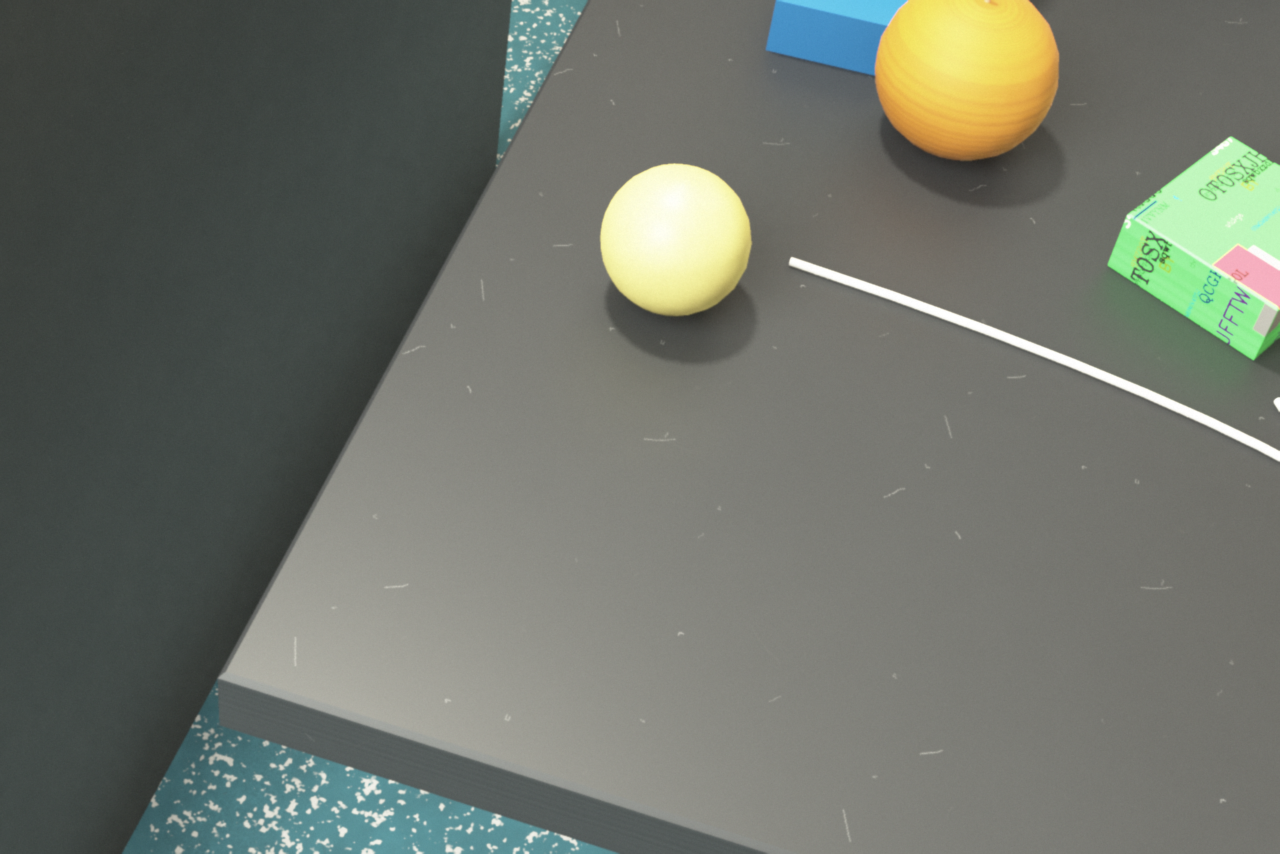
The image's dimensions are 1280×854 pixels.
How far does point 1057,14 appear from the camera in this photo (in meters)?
0.96

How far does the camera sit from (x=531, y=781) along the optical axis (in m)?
0.64

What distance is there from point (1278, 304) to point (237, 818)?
2.906ft

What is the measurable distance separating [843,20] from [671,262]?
201mm

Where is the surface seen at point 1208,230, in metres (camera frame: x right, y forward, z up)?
(0.226, 0.817, 0.078)

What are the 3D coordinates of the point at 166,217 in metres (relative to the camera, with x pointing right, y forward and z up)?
(-0.261, 1.130, 0.115)

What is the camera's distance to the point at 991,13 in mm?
829

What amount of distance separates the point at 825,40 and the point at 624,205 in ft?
0.62

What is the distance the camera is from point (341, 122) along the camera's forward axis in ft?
4.60

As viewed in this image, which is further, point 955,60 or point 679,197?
point 955,60

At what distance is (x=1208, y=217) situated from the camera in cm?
82.3

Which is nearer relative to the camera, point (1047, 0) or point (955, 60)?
point (955, 60)

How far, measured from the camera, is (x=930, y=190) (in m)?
0.86

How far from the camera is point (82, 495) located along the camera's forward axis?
3.702 feet

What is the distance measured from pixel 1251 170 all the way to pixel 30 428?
0.60 m

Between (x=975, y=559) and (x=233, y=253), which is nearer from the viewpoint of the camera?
(x=975, y=559)

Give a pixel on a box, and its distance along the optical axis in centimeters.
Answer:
[1213,246], 81.1 centimeters

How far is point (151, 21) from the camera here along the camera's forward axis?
1.03 m
